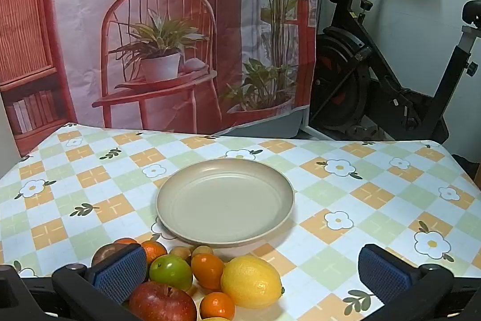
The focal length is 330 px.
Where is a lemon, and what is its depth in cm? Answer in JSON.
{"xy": [251, 282], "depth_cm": 31.5}
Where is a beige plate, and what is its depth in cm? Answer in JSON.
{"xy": [219, 201], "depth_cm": 48.6}
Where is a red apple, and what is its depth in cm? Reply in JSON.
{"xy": [167, 308], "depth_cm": 27.7}
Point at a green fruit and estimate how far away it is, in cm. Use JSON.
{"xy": [169, 270], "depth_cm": 33.0}
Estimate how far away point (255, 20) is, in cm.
117.0
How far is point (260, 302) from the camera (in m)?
0.312
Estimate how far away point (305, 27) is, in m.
1.317
